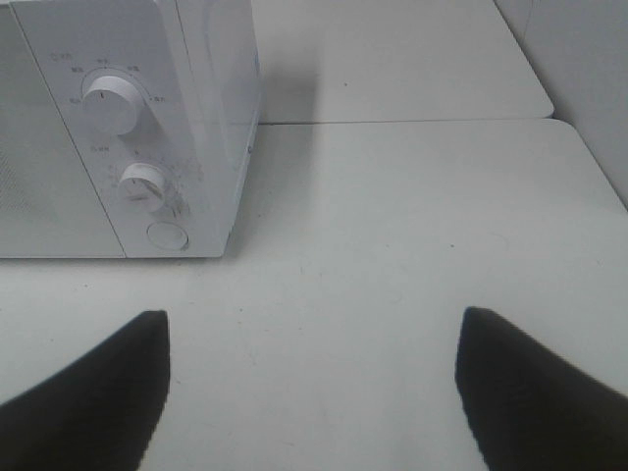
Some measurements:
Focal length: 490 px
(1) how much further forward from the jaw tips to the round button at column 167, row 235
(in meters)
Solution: Approx. 0.302 m
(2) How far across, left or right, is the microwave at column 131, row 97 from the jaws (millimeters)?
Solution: 116 mm to the left
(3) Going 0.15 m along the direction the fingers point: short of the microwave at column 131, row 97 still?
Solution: Yes
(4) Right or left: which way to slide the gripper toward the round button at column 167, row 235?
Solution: Left
